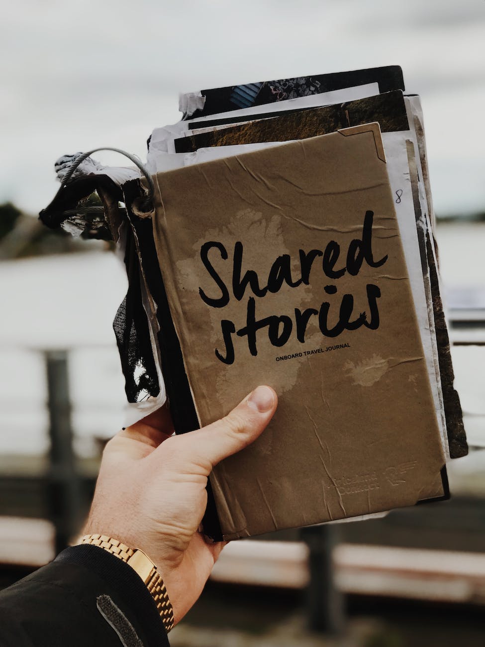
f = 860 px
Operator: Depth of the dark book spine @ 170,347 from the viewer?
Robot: Approx. 47.2 cm
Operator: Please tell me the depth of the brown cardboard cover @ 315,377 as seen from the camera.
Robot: Approx. 46.5 cm
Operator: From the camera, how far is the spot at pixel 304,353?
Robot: Approx. 46.3 cm
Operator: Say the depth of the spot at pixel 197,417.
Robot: Approx. 47.8 cm
